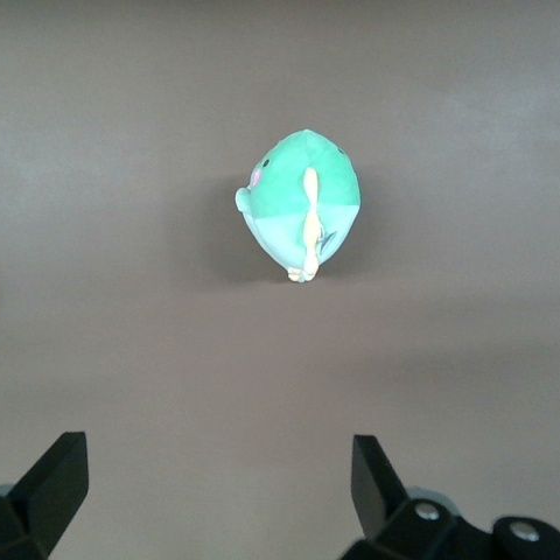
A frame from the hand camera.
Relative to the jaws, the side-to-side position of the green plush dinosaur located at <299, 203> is 5.3 centimeters to the right.
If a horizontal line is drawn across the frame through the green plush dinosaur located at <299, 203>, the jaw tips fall below it.
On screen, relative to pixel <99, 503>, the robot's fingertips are higher.
